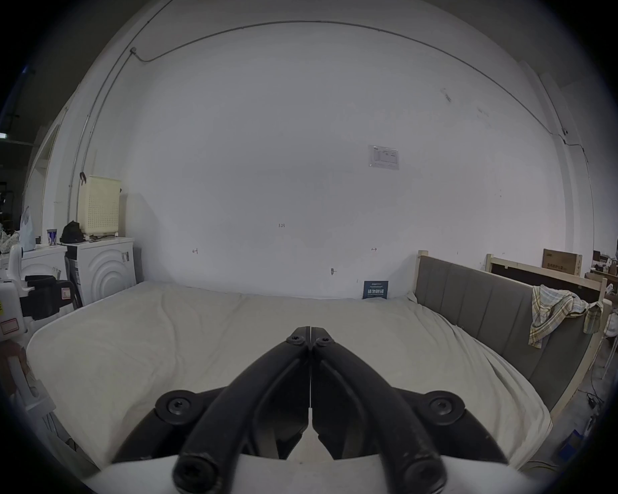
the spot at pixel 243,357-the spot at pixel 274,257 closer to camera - the spot at pixel 243,357
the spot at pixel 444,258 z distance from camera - 1.21 metres
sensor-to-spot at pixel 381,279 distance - 1.23 metres
